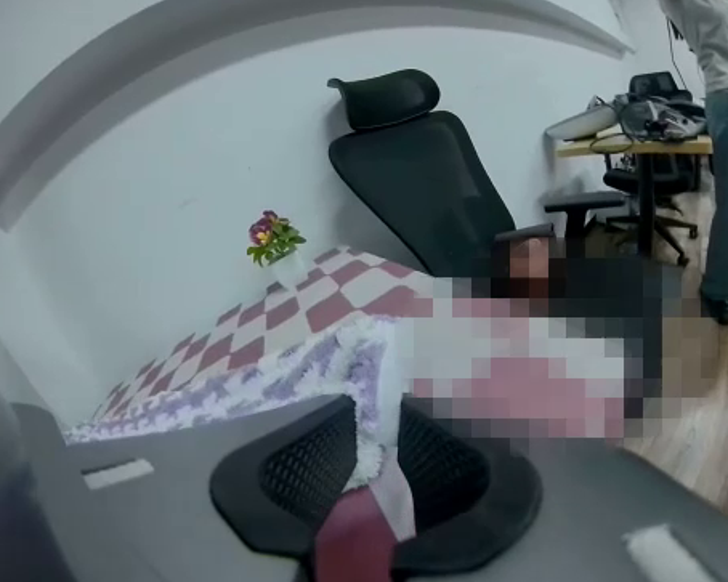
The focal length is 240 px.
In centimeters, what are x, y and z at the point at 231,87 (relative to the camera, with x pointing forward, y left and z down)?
(46.4, 35.3, -51.8)

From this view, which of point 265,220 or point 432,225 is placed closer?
point 265,220

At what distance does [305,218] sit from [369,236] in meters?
0.200

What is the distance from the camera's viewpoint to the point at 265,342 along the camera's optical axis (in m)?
0.344

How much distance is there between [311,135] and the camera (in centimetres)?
57.8

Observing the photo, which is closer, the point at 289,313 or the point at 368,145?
the point at 289,313

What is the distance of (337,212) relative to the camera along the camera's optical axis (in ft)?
2.189

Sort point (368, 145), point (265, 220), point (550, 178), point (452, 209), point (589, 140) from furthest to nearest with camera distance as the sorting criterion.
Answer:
point (550, 178), point (589, 140), point (452, 209), point (368, 145), point (265, 220)

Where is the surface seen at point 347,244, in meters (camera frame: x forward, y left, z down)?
(0.704, 0.050, -0.137)

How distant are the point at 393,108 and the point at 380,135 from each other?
3.86 inches

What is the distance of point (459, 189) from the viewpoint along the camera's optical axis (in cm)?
61.3

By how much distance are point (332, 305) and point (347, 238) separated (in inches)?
15.37

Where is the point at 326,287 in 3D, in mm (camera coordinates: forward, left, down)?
(420, 66, -5)

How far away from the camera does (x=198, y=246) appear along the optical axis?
0.554 m

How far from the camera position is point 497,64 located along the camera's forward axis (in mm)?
706

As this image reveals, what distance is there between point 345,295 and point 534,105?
53.34 inches

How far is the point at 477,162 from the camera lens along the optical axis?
660 mm

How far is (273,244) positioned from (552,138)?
4.808 feet

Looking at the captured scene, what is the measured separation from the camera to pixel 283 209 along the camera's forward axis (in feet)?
2.003

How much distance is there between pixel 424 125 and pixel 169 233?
2.452ft

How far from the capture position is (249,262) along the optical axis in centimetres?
61.5

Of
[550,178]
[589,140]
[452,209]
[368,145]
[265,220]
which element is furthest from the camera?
[550,178]

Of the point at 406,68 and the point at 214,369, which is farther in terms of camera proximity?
the point at 406,68
